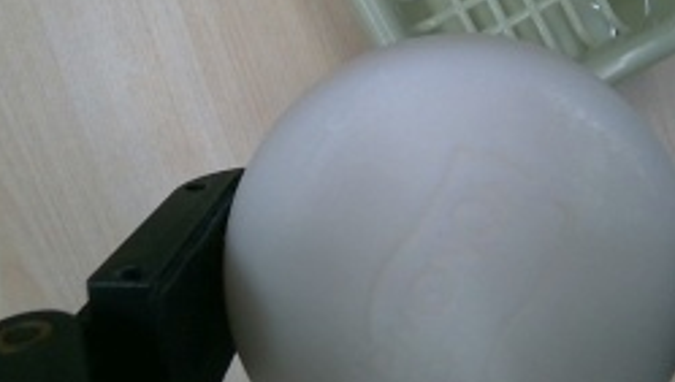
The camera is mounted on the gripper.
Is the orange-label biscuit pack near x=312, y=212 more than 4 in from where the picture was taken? No orange-label biscuit pack visible.
Where in the image can you see a round white soap? x=462, y=256
